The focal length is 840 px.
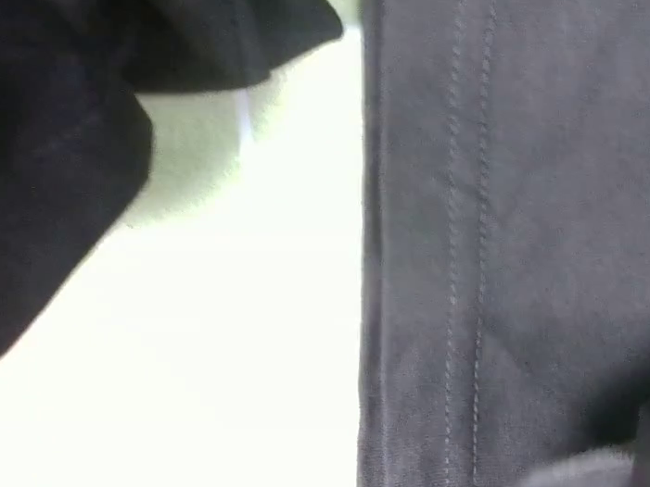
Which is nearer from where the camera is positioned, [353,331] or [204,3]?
[204,3]

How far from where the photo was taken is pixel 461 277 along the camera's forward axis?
16.9cm

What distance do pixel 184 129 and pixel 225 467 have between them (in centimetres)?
7.5

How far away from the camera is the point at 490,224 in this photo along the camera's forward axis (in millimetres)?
166

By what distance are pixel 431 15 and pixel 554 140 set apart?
0.034 meters

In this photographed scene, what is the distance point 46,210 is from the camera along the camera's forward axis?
0.122 m

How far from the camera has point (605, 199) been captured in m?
0.163

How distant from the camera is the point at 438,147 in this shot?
6.45 inches

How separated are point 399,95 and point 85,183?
6.5 centimetres

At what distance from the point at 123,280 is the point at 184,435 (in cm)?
3.7

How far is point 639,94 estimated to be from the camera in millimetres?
157

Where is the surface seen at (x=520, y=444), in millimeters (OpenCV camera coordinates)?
(41, 43, 175)

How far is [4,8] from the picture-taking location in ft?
0.356

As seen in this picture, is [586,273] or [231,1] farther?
[586,273]

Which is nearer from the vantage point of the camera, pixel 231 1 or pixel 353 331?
pixel 231 1

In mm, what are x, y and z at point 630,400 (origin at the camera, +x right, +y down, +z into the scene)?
(64, 33, 171)

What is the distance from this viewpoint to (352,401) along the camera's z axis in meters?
0.182

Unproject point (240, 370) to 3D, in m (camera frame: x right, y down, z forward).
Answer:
(-0.018, 0.027, 0.181)

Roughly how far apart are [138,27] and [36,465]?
10.1 cm

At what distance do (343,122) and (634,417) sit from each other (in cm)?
8.7

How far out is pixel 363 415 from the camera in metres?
0.182
